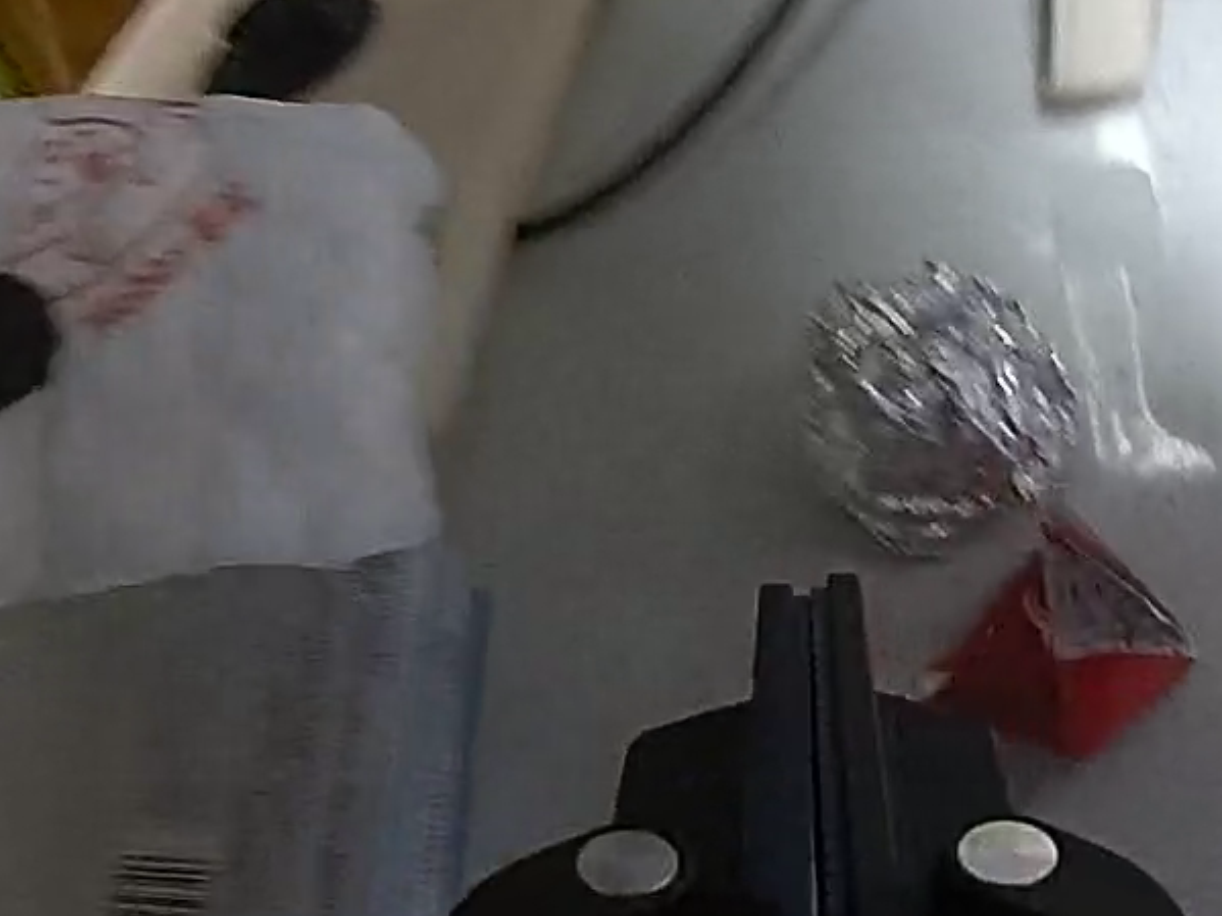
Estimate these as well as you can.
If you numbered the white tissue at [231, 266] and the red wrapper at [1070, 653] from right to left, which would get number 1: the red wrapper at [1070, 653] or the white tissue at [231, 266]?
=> the red wrapper
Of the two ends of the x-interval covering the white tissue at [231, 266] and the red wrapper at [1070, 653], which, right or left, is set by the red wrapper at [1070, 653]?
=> right
